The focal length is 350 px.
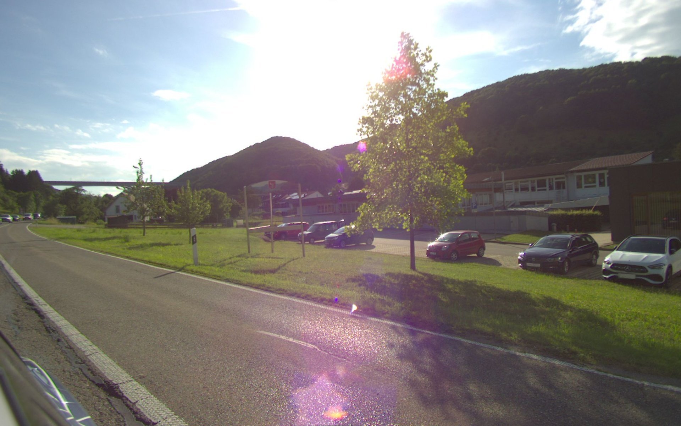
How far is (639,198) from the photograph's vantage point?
2255 centimetres

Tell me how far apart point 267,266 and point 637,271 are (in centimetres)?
1244

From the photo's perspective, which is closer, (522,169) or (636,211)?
(636,211)

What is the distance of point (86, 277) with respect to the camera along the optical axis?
8.54m

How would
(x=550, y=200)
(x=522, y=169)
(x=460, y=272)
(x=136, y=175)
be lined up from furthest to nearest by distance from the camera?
(x=522, y=169) → (x=550, y=200) → (x=136, y=175) → (x=460, y=272)

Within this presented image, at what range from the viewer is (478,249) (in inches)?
776

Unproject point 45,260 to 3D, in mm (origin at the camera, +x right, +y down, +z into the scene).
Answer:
(-9788, 1607, 11951)

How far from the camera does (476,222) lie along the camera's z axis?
35.4m

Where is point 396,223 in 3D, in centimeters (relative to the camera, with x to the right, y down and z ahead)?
(225, 40, 1298)

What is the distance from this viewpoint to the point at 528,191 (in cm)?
5415

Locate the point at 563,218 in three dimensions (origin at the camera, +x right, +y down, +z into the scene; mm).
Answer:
(22735, 626, 35295)

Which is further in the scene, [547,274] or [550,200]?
[550,200]

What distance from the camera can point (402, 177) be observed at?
11.1 meters

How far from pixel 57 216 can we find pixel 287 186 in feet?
264

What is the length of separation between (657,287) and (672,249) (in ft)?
6.26

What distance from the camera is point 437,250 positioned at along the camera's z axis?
1878 cm

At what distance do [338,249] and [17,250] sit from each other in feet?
57.0

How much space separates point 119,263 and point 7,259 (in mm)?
5320

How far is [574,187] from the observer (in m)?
43.0

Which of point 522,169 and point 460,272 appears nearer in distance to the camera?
point 460,272

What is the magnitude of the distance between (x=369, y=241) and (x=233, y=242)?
41.2ft

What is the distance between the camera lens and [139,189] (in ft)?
109

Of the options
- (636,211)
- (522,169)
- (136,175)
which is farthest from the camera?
(522,169)
